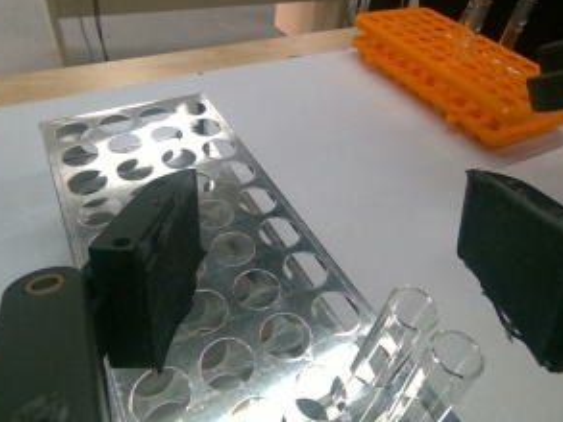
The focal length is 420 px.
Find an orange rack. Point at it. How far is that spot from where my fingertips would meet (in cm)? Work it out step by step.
Where the fingertips would meet: pixel (325, 199), depth ~ 11.2 cm
Orange rack: pixel (460, 71), depth ~ 41.5 cm
Ahead = object depth - fingertip depth = 41.5 - 11.2 = 30.3 cm
Right of the fingertips ~ 16.2 cm
Down from the fingertips ~ -12.2 cm
Total distance = sqrt(ahead**2 + right**2 + down**2) = sqrt(30.3**2 + 16.2**2 + (-12.2)**2) = 36.5 cm
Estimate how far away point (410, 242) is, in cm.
30.0
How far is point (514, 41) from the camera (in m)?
0.429
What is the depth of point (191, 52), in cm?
53.4
